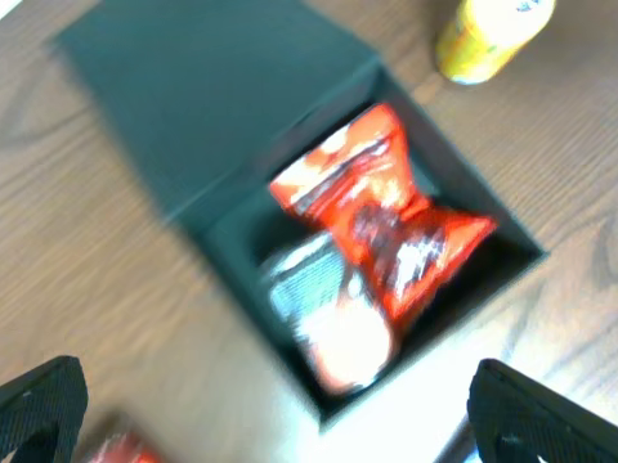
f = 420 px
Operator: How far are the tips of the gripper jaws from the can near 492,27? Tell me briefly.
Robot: Distance from the claw tips to the can near 492,27 is estimated at 12.0in.
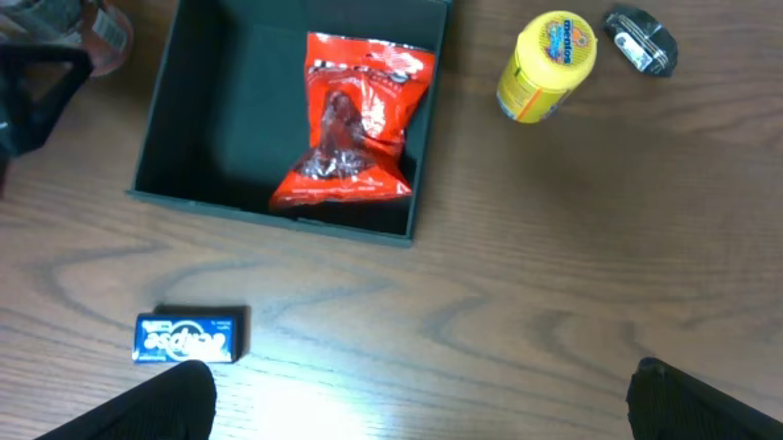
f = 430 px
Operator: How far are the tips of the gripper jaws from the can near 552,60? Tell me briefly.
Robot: Distance from the claw tips to the can near 552,60 is estimated at 10.8in.
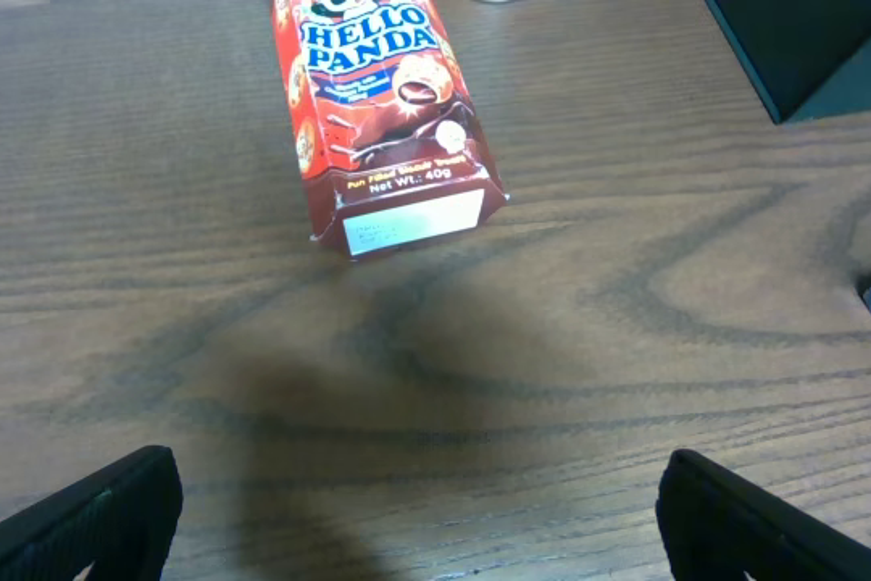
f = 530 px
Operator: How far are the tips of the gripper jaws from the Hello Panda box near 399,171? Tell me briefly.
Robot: Distance from the claw tips to the Hello Panda box near 399,171 is estimated at 4.9in.
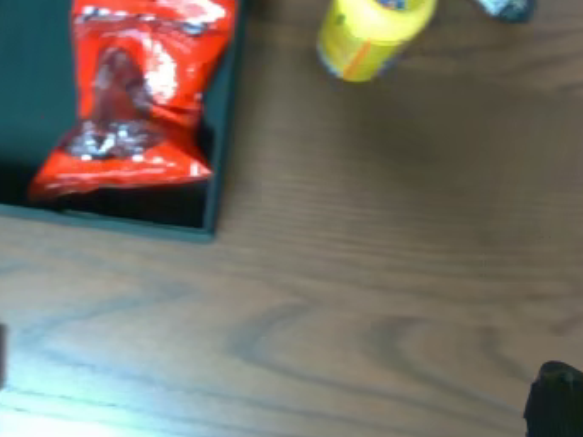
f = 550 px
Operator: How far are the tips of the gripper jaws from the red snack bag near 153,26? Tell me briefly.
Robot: Distance from the claw tips to the red snack bag near 153,26 is estimated at 11.9in.
